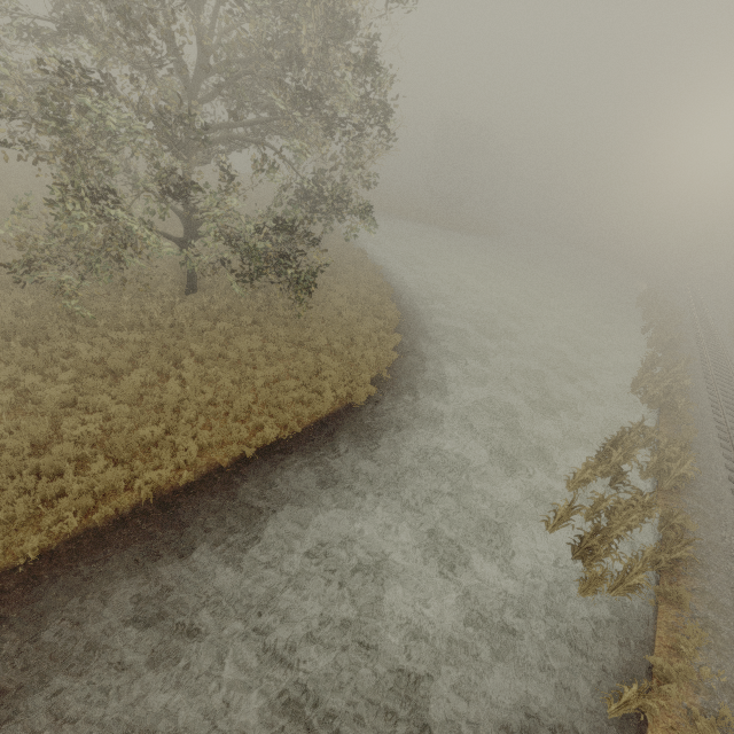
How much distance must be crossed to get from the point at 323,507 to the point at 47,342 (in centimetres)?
1039

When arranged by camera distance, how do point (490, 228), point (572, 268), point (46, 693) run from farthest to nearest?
point (490, 228)
point (572, 268)
point (46, 693)

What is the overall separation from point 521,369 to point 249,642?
705 inches

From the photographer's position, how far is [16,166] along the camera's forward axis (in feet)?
79.7

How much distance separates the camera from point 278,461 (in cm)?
1092

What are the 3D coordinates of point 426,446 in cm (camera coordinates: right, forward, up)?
(213, 1326, -288)

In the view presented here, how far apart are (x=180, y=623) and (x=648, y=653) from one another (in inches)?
435

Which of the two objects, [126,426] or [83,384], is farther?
[83,384]

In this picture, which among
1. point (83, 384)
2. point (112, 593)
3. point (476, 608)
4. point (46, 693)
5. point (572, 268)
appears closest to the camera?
point (46, 693)

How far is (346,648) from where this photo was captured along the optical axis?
7680 mm

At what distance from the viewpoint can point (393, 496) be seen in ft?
36.5

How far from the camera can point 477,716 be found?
7297 mm

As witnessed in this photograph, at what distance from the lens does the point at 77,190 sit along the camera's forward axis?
8.92 metres

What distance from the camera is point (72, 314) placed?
509 inches

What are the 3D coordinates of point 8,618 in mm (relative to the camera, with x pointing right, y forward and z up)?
(-6454, 6609, -4534)

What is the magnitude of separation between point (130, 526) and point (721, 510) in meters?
19.2

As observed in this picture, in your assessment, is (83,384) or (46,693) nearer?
(46,693)

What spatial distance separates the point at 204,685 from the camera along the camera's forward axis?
6.64 m

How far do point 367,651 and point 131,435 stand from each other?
7966mm

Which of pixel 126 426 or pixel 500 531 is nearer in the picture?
pixel 126 426
